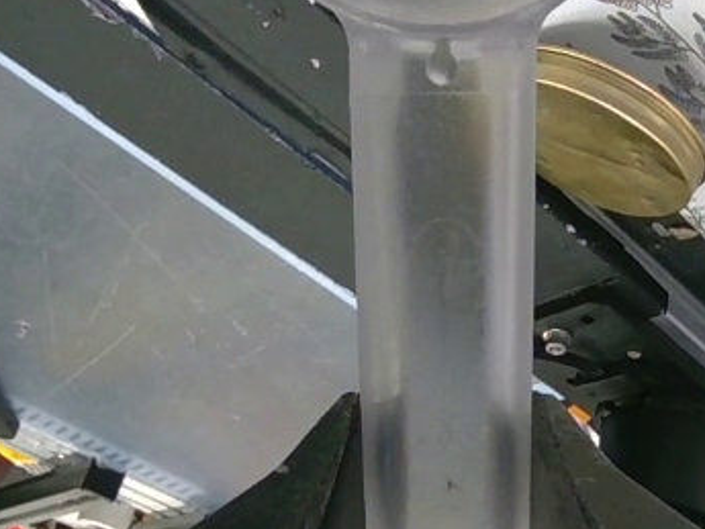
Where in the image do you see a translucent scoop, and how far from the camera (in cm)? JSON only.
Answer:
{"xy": [446, 309], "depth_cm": 11.5}

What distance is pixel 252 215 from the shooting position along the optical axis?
15.70 inches

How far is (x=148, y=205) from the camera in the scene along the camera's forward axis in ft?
1.368

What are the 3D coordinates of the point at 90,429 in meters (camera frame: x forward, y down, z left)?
(0.674, 0.123, 0.191)

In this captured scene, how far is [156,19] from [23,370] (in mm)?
361

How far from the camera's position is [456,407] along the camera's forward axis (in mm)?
118

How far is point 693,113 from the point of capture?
11.43 inches

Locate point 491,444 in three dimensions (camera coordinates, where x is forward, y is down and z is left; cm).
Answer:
(11.9, 2.5, -1.9)

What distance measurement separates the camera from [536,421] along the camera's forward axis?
0.395 feet

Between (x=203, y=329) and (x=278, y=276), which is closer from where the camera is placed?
(x=278, y=276)

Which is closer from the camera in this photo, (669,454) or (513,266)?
(513,266)

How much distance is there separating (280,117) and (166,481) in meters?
0.461

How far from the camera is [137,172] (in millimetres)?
397

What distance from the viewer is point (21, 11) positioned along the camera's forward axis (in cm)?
33.5

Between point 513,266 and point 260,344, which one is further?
point 260,344

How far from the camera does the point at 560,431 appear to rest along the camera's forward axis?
11.4 centimetres

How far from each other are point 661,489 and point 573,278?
10.2 cm

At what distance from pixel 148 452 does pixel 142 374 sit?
13.9cm
